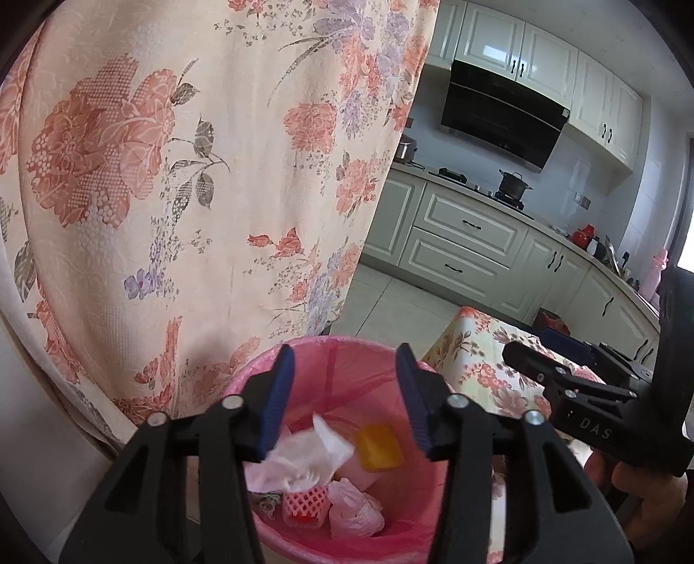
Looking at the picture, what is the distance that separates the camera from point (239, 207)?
0.244 meters

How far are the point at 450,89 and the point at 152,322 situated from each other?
84.18 inches

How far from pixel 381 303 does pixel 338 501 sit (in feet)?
4.722

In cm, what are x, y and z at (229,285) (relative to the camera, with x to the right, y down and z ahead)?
(-13.0, 0.0, 28.0)

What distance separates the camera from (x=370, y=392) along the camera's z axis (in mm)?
318

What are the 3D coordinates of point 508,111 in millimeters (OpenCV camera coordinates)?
(1168, -1250, 1347)

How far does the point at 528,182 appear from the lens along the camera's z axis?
167.4 centimetres

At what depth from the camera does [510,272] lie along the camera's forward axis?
1.563 m

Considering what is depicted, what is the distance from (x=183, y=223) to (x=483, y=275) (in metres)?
1.820

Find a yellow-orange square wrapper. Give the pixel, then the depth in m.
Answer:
(378, 447), 0.287 m

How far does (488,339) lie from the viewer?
0.479m

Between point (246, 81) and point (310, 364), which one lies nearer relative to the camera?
point (246, 81)

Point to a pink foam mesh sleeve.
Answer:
[306, 501]

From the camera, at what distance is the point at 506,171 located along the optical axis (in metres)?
1.719

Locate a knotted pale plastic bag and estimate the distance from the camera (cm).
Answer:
[356, 508], 21.8 cm

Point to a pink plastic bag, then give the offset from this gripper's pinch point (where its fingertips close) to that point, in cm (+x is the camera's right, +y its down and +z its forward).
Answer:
[373,373], offset (3.3, 6.9, 17.3)

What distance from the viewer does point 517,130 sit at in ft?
4.672

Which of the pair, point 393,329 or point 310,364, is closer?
point 310,364

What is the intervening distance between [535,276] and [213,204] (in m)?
1.911

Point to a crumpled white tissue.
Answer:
[303, 455]

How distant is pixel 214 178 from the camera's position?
0.198m

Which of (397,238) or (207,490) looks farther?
(397,238)
